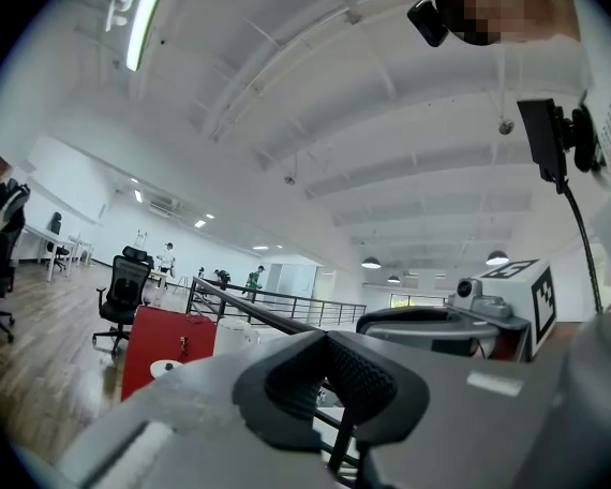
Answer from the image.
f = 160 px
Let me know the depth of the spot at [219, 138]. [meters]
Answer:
Around 2.32 m.
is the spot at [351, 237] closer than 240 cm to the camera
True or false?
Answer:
False.
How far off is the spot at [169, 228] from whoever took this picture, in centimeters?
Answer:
Around 454 cm.
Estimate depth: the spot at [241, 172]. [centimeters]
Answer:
Around 279 cm.
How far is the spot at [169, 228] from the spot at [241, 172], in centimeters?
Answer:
Around 383 cm.
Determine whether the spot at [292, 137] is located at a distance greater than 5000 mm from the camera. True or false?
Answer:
False.
